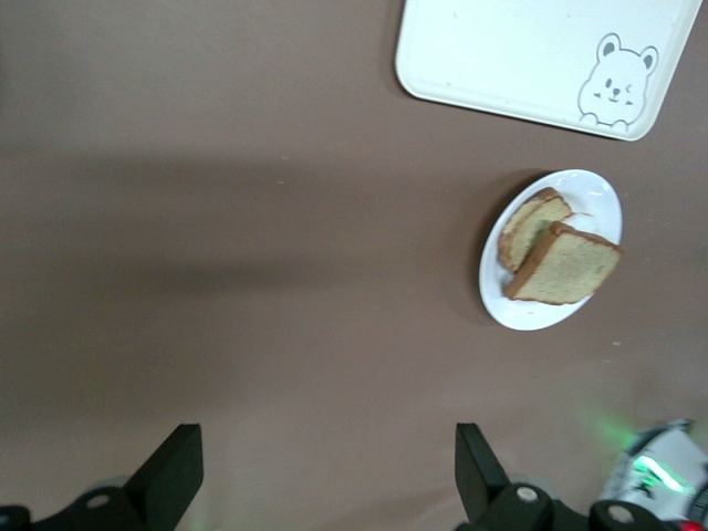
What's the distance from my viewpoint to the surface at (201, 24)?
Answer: About 355 millimeters.
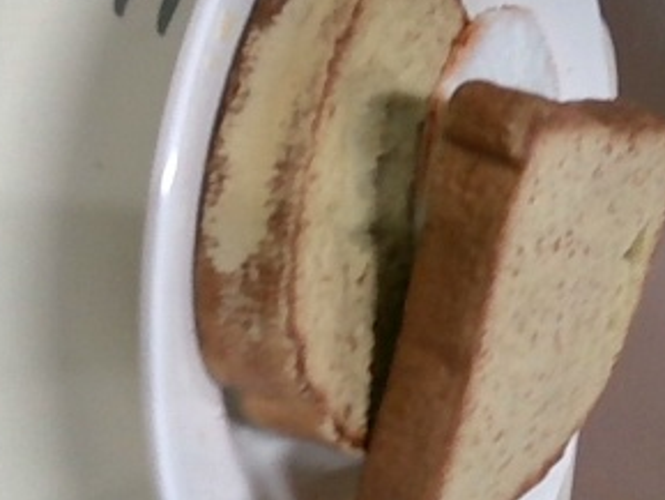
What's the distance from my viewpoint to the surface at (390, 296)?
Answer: About 190 millimeters.
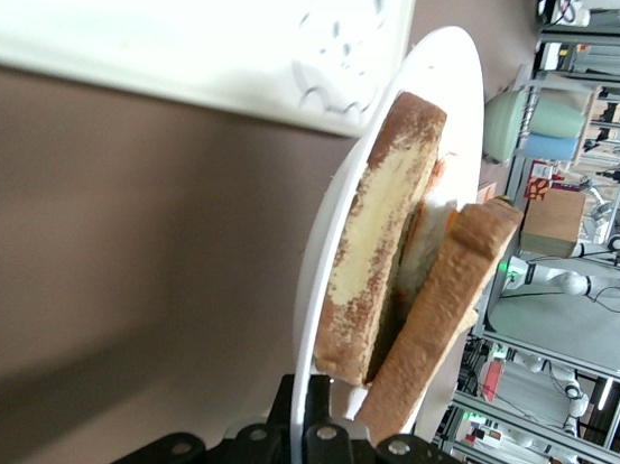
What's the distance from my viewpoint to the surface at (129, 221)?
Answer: About 169 millimeters.
